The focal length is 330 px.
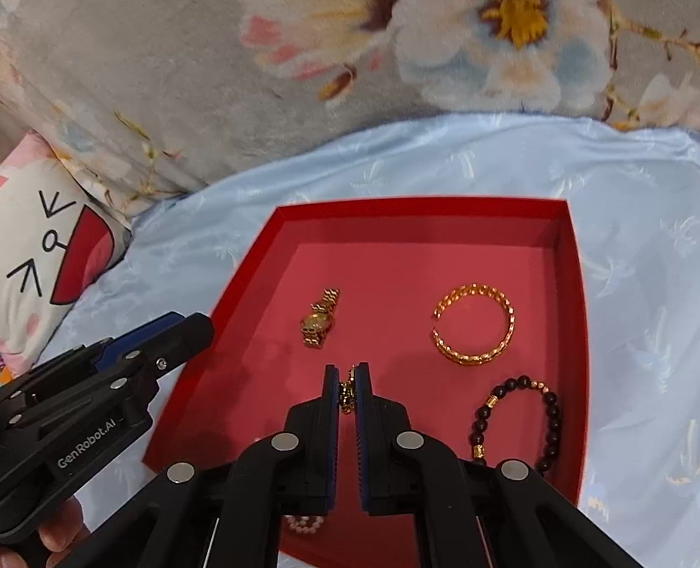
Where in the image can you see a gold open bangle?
(475,323)

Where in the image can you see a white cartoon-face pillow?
[42, 255]

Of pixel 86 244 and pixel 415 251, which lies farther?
pixel 86 244

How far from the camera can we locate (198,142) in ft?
1.30

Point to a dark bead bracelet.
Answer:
[517, 425]

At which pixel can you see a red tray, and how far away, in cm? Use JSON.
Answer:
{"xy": [422, 208], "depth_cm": 24.8}

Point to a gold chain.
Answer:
[346,397]

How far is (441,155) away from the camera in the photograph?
0.970ft

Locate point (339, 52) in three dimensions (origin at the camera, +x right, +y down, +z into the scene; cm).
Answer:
(-1.0, -23.0, 27.7)

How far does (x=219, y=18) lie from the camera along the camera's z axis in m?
0.24

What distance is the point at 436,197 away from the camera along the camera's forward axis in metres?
0.23

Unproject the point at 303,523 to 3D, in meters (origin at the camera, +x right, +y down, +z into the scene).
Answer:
(-0.027, 0.139, 0.159)

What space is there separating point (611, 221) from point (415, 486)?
0.27 metres

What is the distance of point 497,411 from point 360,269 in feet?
0.52

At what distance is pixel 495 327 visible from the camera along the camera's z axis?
0.686 ft

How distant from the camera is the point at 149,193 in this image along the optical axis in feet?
1.62

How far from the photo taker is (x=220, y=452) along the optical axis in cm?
21.2

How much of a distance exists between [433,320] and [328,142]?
0.26 m

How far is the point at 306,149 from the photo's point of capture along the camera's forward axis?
15.83 inches

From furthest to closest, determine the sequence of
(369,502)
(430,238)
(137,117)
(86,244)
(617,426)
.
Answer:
1. (86,244)
2. (137,117)
3. (430,238)
4. (617,426)
5. (369,502)

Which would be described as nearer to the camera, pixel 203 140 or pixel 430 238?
pixel 430 238

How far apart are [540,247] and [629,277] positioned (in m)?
0.08

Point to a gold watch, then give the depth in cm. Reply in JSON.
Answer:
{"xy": [319, 318], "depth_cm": 24.8}
